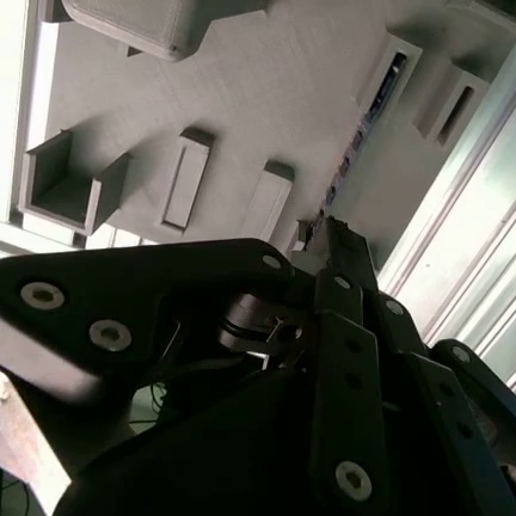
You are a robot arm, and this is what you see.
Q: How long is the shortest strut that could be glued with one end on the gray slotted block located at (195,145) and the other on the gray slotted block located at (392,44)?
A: approx. 0.08 meters
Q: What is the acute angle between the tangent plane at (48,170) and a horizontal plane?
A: approx. 86°
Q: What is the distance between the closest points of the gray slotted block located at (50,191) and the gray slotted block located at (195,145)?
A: approx. 0.02 meters
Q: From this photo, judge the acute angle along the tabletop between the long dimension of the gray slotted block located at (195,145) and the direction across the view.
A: approx. 70°
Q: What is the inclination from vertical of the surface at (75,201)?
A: approx. 6°
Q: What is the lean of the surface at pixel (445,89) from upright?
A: approx. 4°
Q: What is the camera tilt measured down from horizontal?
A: approx. 61°
